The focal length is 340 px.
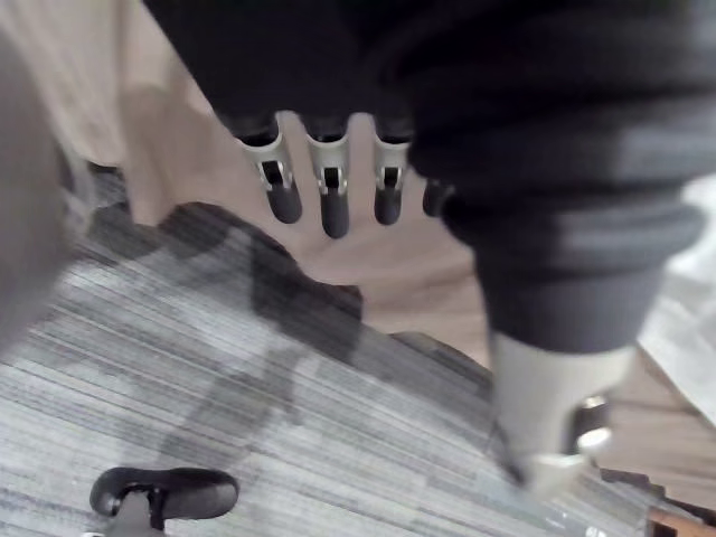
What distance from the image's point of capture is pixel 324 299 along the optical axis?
658mm

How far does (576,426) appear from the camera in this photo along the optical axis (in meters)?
0.079

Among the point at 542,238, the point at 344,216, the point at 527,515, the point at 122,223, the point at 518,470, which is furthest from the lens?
the point at 527,515

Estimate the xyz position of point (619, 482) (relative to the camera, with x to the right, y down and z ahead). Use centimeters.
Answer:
(74.0, 60.2, 101.2)

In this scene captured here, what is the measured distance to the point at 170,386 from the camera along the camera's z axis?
0.527 m

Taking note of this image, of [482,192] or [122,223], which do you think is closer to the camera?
[482,192]

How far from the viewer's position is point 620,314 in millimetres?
63

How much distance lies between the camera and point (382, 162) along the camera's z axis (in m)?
0.141

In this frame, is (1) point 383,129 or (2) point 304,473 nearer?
(1) point 383,129

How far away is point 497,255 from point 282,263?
0.590 m

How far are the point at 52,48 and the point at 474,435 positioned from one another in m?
0.901

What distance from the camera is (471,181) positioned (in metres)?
0.064

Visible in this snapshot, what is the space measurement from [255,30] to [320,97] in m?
0.018

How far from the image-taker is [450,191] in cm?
7.6

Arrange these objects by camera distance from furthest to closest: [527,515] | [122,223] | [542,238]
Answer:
1. [527,515]
2. [122,223]
3. [542,238]

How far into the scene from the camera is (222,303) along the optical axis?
574 mm

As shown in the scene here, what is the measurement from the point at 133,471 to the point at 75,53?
520 millimetres

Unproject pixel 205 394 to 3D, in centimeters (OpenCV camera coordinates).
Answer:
(-26.3, 18.4, 54.7)

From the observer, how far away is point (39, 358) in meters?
0.461

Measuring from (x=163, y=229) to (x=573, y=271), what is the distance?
615 millimetres

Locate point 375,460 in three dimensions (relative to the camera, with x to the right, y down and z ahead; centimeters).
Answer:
(1.2, 35.4, 66.9)

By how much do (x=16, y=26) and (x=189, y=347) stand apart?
0.436 m
